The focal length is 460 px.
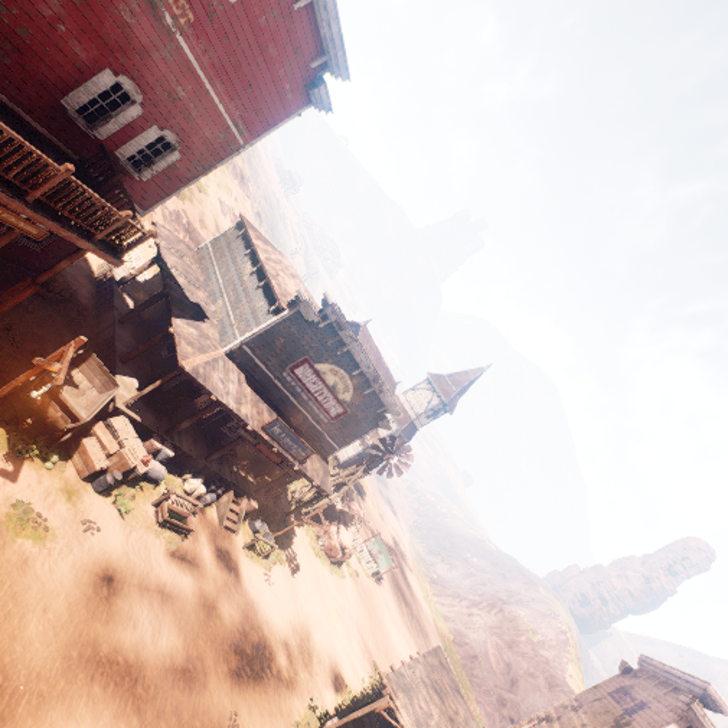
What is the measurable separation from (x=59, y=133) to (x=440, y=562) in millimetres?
75665

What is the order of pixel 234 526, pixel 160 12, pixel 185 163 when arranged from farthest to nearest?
pixel 234 526 → pixel 185 163 → pixel 160 12

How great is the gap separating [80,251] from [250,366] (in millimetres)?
8337

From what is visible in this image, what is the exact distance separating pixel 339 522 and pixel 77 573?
21642 mm

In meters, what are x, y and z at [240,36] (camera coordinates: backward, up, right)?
(-11.56, 8.26, -3.18)

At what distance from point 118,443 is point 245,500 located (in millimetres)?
7642

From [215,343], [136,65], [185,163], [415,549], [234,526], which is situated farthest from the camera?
[415,549]

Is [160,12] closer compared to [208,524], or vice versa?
[160,12]

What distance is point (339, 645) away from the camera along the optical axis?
78.7 feet

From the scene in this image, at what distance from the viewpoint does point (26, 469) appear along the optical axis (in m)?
11.2

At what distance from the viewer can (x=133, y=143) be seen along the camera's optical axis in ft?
40.7

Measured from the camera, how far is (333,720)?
55.9 ft

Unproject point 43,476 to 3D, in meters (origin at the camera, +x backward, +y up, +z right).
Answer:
(-11.61, -3.00, -8.53)

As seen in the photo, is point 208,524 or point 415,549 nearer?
point 208,524

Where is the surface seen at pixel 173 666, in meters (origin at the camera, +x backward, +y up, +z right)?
(-12.34, -8.42, -5.32)

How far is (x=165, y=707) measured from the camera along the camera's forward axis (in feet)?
37.2

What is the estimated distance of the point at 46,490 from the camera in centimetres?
1145

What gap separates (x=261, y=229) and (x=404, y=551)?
49.6 m

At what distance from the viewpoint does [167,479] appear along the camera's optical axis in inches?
674

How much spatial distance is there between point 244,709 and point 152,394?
10933 mm

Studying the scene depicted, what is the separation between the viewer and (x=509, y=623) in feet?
199

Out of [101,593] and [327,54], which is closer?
[101,593]

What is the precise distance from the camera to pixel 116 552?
1258cm
